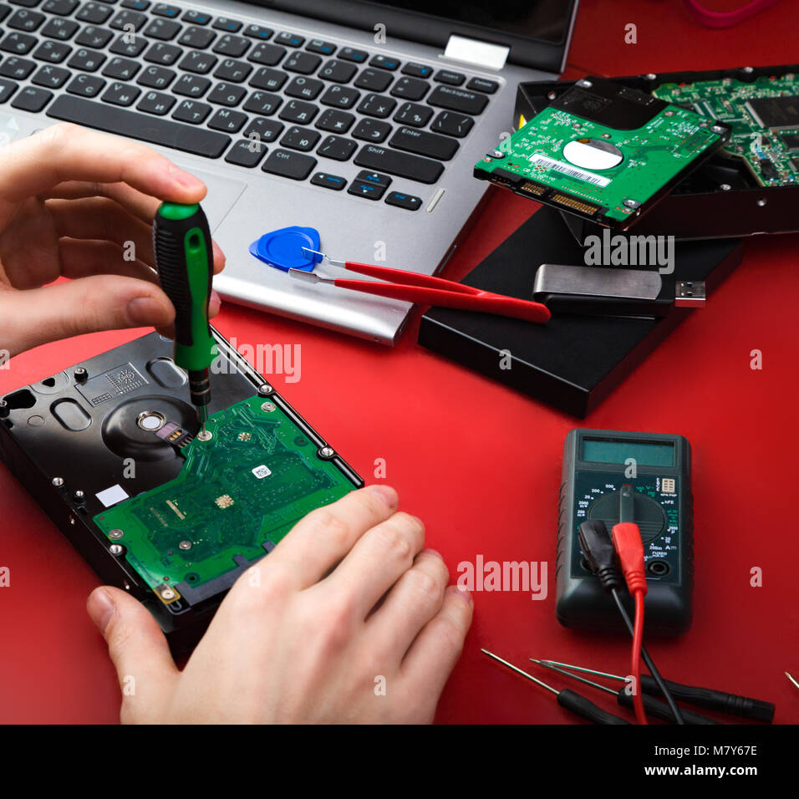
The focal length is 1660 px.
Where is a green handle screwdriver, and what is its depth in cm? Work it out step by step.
Position in the image: (189, 292)
Edges: (178, 205), (204, 424)
Size in the image = √((204 − 178)² + (424 − 205)²) = 221 px
True size ≈ 8.6 cm
Distance from the camera = focal length × true size ÷ size in the image = 1660 × 8.6 ÷ 221 = 64.6 cm
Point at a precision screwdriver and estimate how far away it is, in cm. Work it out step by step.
Position in the image: (694, 694)
Edges: (545, 660), (773, 715)
Size in the image = √((773 − 545)² + (715 − 660)²) = 235 px
True size ≈ 9.0 cm
Distance from the camera = focal length × true size ÷ size in the image = 1660 × 9.0 ÷ 235 = 63.6 cm
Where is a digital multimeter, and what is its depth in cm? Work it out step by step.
Position in the image: (650, 514)
Edges: (622, 432), (624, 629)
Size in the image = √((624 − 622)² + (629 − 432)²) = 197 px
True size ≈ 8.1 cm
Distance from the camera = focal length × true size ÷ size in the image = 1660 × 8.1 ÷ 197 = 68.3 cm
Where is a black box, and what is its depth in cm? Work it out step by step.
Position in the image: (566, 338)
Edges: (422, 344), (733, 268)
Size in the image = √((733 − 422)² + (344 − 268)²) = 320 px
True size ≈ 14.5 cm
Distance from the camera = focal length × true size ÷ size in the image = 1660 × 14.5 ÷ 320 = 75.2 cm
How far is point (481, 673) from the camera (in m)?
0.658
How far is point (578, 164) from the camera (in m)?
0.758
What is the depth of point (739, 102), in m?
0.821
